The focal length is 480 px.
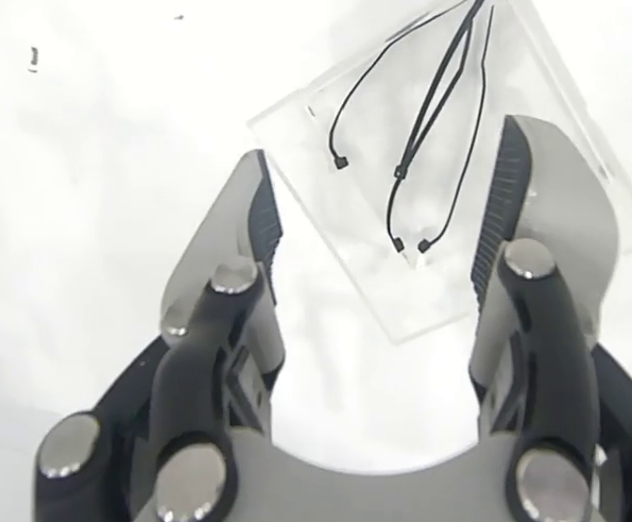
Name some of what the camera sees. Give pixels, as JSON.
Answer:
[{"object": "ties", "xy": [436, 81]}]

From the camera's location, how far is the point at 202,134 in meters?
0.208

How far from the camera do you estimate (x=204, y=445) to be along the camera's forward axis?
6.8cm

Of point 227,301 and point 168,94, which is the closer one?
point 227,301

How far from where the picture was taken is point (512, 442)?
0.216 feet

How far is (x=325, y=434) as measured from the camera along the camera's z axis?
0.271 m

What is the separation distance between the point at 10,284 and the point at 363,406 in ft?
0.672

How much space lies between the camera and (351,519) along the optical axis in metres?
0.063

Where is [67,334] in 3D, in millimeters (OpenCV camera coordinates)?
(-134, 34, 299)

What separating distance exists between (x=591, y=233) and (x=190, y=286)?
0.252 feet

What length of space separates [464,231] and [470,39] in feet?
0.251

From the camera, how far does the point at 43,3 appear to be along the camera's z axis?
0.659 feet

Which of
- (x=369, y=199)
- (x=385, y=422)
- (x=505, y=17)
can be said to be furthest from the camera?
(x=385, y=422)

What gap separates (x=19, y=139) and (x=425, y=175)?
198 mm

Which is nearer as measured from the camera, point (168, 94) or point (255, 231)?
point (255, 231)

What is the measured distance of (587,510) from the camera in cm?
5.9

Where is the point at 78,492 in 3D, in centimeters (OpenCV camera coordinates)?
(-3.1, 2.9, 7.7)

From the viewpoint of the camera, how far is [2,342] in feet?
1.051
